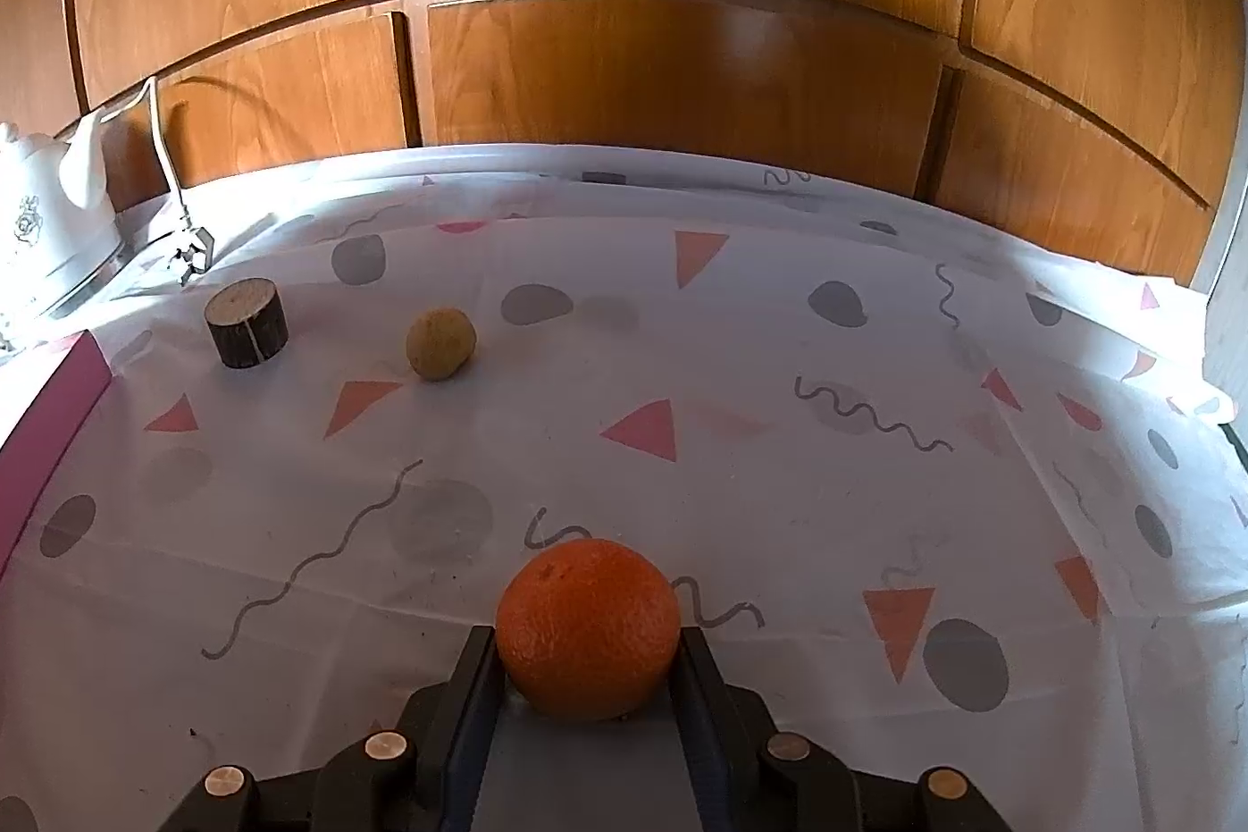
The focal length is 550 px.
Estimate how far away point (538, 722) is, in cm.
11.4
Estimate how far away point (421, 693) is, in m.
0.095
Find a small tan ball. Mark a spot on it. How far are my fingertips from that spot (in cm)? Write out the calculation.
Where the fingertips would meet: pixel (589, 646), depth ≈ 12.9 cm
Small tan ball: pixel (440, 345), depth ≈ 18.7 cm
Ahead = object depth − fingertip depth = 18.7 − 12.9 = 5.8 cm
Right of the fingertips ≈ -5.2 cm
Down from the fingertips ≈ -9.0 cm
Distance = √(ahead² + right² + down²) = √(5.8² + (-5.2)² + (-9.0)²) = 11.9 cm
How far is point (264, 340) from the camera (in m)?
0.198
